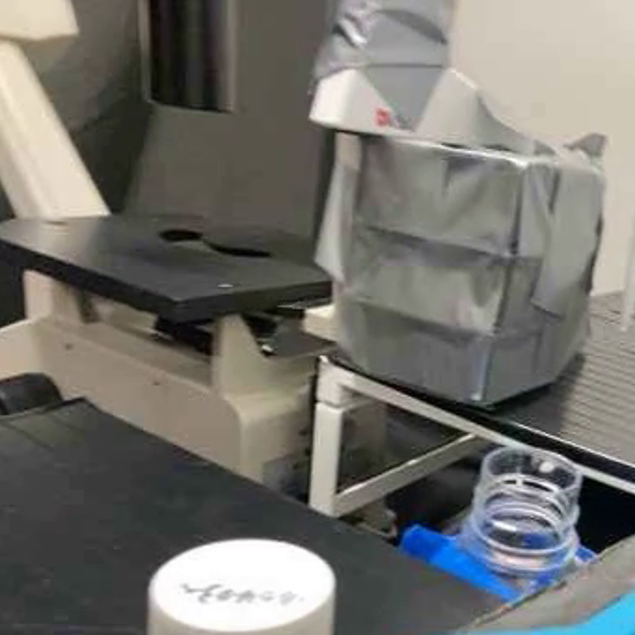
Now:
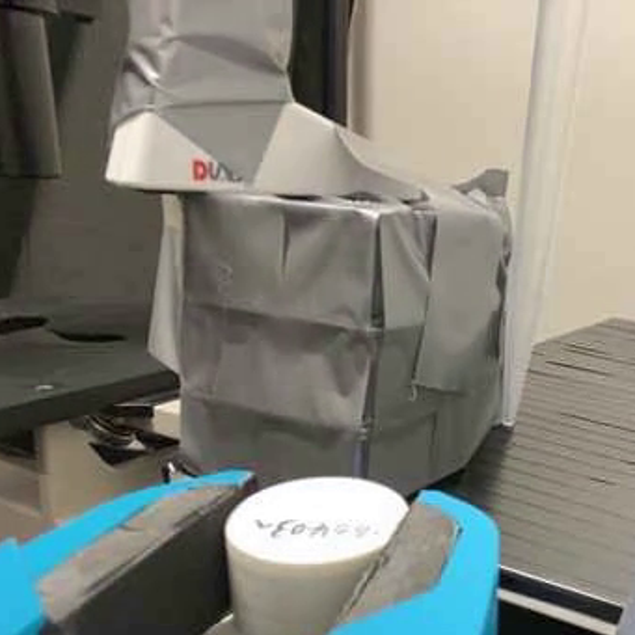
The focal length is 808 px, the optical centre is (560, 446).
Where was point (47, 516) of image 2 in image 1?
[216, 392]
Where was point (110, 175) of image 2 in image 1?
[314, 116]
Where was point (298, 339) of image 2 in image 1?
[447, 259]
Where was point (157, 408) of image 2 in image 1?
[308, 312]
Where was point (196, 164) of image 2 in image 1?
[379, 113]
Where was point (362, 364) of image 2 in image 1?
[496, 282]
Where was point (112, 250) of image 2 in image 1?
[210, 181]
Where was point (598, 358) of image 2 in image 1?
out of view
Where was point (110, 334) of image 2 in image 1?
[259, 250]
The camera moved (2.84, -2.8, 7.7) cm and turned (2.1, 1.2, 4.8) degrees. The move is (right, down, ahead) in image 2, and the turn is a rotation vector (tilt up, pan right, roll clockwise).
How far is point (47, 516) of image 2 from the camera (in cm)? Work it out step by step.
Match in image 1: (216, 392)
Lens distortion: too large to triangulate
Estimated depth ≈ 35.5 cm
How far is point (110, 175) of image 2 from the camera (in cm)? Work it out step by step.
Match in image 1: (314, 116)
Lens distortion: too large to triangulate
Estimated depth ≈ 27.6 cm
